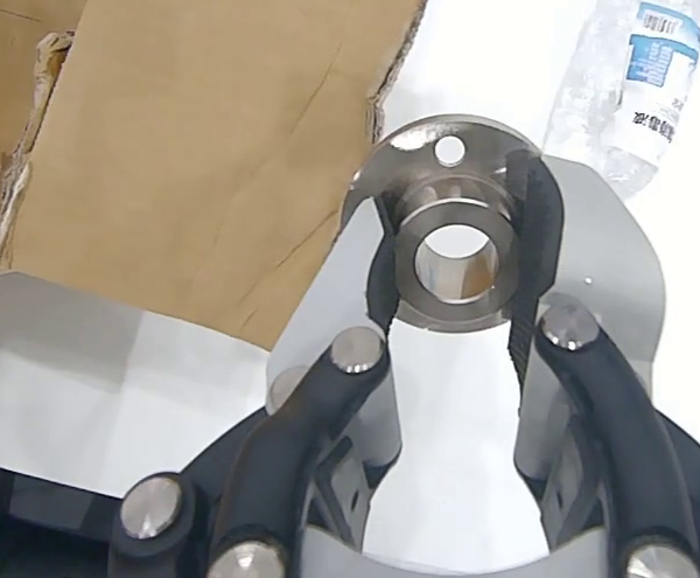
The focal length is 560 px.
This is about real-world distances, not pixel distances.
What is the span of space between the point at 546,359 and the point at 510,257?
5.3cm

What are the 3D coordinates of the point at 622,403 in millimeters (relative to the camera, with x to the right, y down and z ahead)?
(34, 16, 70)

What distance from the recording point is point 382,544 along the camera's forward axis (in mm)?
407

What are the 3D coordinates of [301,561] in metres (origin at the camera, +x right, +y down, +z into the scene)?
(-0.005, 0.029, 0.070)

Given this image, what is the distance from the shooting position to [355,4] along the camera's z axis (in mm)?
204

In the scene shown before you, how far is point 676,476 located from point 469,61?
0.339 meters

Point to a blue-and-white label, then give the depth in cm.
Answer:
(663,74), 28.4 cm

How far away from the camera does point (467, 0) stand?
1.152 feet

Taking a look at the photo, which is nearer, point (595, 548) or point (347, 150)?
point (595, 548)

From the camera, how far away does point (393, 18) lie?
7.98 inches

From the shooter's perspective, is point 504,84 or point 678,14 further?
point 504,84

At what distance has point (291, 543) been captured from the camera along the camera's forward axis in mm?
69

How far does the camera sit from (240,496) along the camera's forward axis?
0.242ft

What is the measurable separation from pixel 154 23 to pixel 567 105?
0.243 metres

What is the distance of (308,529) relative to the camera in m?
0.072

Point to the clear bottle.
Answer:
(601, 86)

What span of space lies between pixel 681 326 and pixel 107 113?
35.6 centimetres

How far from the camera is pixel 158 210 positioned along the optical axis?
228 millimetres

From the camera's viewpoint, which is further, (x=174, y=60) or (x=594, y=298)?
(x=174, y=60)
